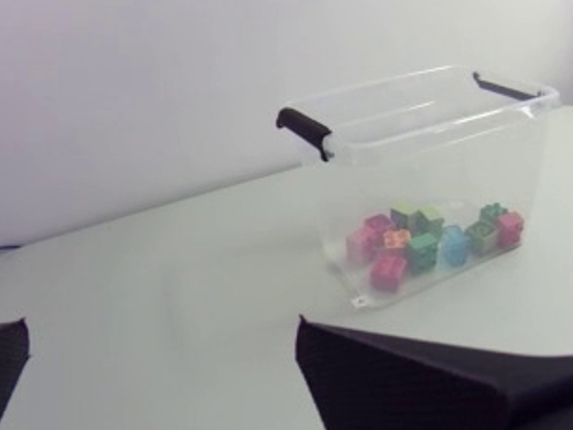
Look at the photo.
Compare the depth of pixel x=324, y=89 and pixel x=173, y=6; which is closer to the camera?
pixel x=173, y=6
What's the z-distance of pixel x=337, y=160 from the camera? I need it in m. A rough figure will do.
approximately 0.33 m
Depth estimate for pixel x=290, y=383, please. I need it in m. A rough figure will do.
approximately 0.35 m
In this picture, how far from the camera is pixel x=27, y=49? I need it in m. A rough figure will do.
approximately 0.54 m
Straight-line distance, pixel x=290, y=383 to pixel x=337, y=160? I need it in m. A rough figure will do.
approximately 0.19 m
In this picture, how far from the camera is pixel x=329, y=53? I need it in m. A rough figure will do.
approximately 0.71 m
